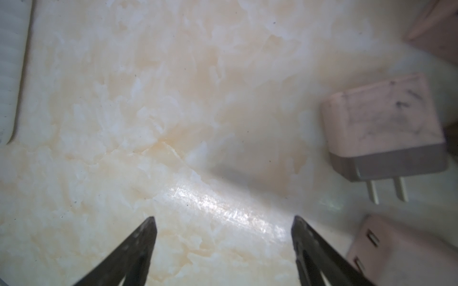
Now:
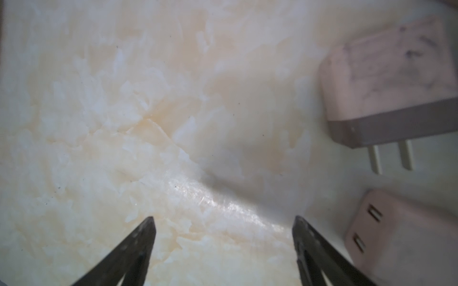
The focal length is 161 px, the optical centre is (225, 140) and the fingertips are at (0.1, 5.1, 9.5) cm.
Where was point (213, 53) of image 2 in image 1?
[225, 86]
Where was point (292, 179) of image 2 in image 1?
[297, 202]
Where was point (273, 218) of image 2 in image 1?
[279, 237]
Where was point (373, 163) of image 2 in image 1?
[371, 194]
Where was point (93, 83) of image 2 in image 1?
[112, 107]
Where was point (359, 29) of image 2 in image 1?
[355, 72]
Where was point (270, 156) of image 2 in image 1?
[277, 181]
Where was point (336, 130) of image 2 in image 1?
[337, 163]
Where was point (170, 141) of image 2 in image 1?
[183, 163]
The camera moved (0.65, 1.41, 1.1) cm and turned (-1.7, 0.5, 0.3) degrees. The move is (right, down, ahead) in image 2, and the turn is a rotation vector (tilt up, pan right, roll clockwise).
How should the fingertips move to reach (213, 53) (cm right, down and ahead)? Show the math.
Same point in image 1: (225, 86)
Lens distortion: small, but non-square pixels can throw off triangulation
Depth by eye ≈ 11.4 cm
Right of the camera ≈ -0.8 cm
Down from the camera ≈ -5.7 cm
Offset = (right, down, depth) − fingertips = (-0.8, -5.7, 11.4) − (0.1, 5.1, 9.5) = (-0.9, -10.8, 1.9) cm
Is that point where the fingertips would close? no
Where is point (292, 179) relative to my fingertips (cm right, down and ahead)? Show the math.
Same point in image 1: (297, 202)
Lens distortion: small, but non-square pixels can throw off triangulation
Depth by eye ≈ 10.7 cm
Right of the camera = (x − centre x) × depth ÷ focal length = (292 − 225) × 10.7 ÷ 161 = 4.5 cm
Down from the camera = (y − centre y) × depth ÷ focal length = (179 − 140) × 10.7 ÷ 161 = 2.6 cm
Offset = (right, down, depth) − fingertips = (4.5, 2.6, 10.7) − (0.1, 5.1, 9.5) = (4.4, -2.5, 1.2) cm
Is that point where the fingertips would close? no
